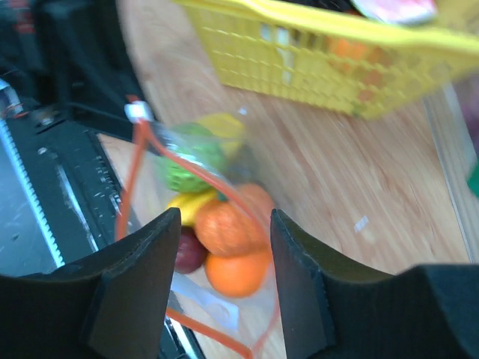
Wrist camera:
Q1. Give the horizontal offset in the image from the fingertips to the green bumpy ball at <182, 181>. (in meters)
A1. left: 0.05

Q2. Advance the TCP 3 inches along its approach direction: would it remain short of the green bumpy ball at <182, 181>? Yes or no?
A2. yes

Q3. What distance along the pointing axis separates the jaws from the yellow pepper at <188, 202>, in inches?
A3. 4

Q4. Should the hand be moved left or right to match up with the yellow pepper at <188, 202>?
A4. left

